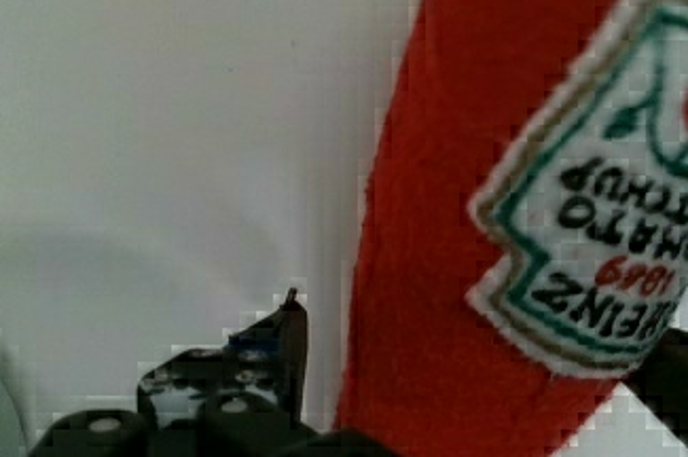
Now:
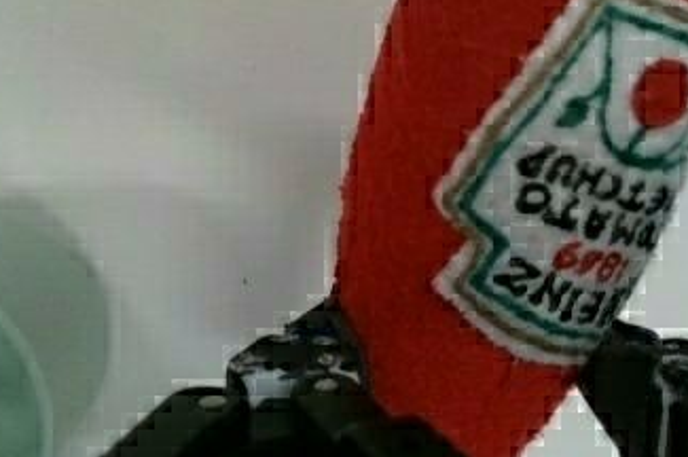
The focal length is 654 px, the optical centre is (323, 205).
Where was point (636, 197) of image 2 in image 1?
moved
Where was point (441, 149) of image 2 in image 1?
moved
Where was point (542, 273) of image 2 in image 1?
moved
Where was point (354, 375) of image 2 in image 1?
on the gripper
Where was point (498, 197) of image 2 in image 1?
moved
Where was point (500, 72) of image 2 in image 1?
moved
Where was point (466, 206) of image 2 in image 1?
moved
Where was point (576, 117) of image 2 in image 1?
moved
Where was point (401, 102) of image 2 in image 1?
moved
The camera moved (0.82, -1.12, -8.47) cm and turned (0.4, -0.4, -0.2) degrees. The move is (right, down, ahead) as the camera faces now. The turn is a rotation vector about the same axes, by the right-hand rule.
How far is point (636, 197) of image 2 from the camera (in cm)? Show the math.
In image 1: it moved, so can't triangulate
Depth ≈ 11.4 cm
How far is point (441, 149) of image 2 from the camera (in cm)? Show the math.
In image 1: it moved, so can't triangulate
Depth ≈ 11.4 cm
